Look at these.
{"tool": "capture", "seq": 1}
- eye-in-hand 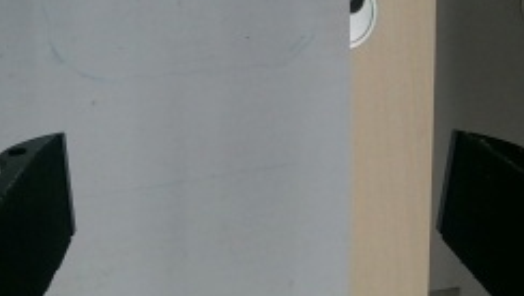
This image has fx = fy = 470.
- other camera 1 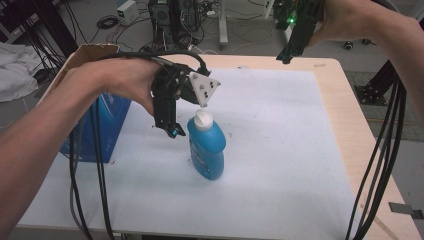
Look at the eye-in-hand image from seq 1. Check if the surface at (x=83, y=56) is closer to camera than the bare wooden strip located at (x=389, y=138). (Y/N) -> Y
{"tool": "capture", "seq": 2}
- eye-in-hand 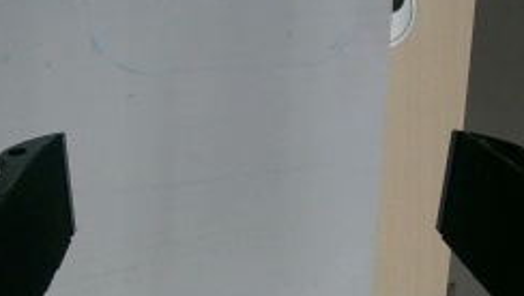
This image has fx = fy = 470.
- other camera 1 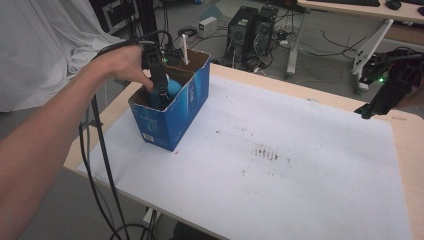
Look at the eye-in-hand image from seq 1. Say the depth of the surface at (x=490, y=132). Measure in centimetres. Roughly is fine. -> around 131 centimeters
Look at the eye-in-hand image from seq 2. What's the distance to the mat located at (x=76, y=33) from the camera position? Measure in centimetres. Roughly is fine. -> around 25 centimeters
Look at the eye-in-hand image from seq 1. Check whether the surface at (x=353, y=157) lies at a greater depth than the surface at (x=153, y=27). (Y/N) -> Y
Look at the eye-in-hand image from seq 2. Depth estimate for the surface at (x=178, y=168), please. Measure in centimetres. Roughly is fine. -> around 30 centimeters
